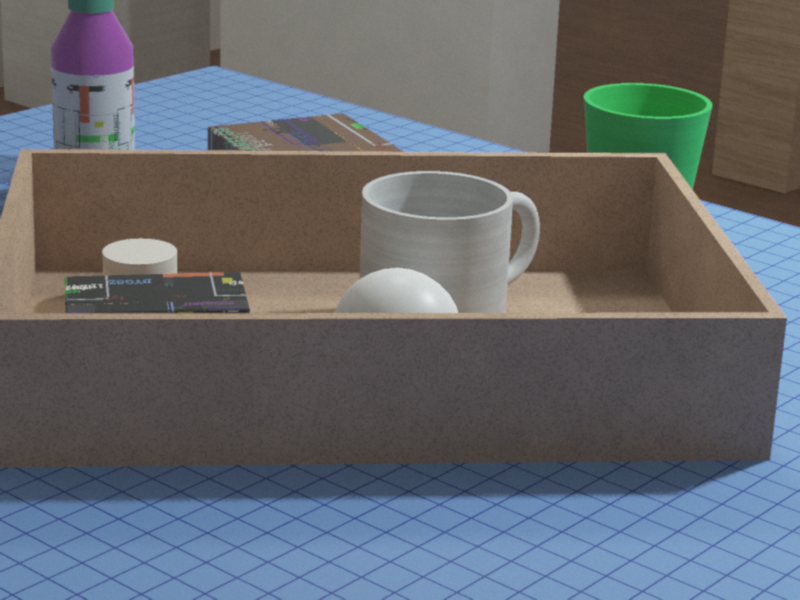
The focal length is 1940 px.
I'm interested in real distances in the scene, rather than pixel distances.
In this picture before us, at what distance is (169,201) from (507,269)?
21.3 centimetres

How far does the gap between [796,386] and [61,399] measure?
0.391 meters

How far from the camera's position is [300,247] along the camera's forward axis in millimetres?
1152

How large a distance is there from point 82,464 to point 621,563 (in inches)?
10.14

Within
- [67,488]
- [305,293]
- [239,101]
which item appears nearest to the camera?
[67,488]

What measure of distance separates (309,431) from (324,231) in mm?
254

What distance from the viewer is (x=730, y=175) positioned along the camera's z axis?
369.8 cm

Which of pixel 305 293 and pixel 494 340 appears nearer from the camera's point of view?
pixel 494 340

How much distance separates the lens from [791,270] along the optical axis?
119.6 centimetres

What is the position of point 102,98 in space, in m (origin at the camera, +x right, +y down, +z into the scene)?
(-0.196, -0.133, 1.277)

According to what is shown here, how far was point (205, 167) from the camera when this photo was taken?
3.700 feet

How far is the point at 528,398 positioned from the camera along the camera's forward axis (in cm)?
92.1

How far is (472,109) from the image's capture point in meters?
3.033

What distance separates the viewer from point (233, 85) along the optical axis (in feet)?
5.069

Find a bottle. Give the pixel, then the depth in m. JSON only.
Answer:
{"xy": [92, 80], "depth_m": 1.271}

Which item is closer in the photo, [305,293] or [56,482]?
[56,482]

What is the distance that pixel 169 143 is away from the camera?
54.88 inches

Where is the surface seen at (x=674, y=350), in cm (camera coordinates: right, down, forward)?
(13.0, 2.4, 91.9)
